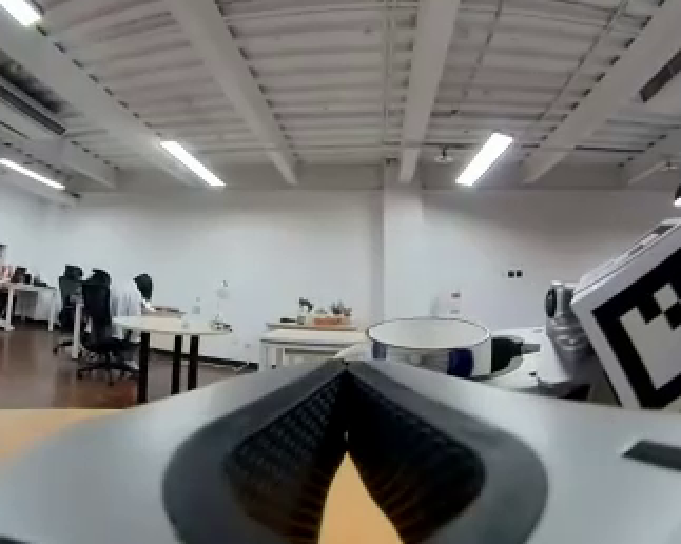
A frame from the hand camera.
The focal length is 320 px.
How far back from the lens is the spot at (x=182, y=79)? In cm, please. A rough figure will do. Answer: I'd say 237cm.
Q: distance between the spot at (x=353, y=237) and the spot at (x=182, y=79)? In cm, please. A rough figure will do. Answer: The distance is about 279cm.
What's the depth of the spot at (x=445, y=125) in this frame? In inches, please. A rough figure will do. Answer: 127in, roughly.
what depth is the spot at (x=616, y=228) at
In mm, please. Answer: Its depth is about 3975mm.
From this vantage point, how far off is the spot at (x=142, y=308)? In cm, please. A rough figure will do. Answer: That's 302cm.
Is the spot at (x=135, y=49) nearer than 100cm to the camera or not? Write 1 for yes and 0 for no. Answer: 0
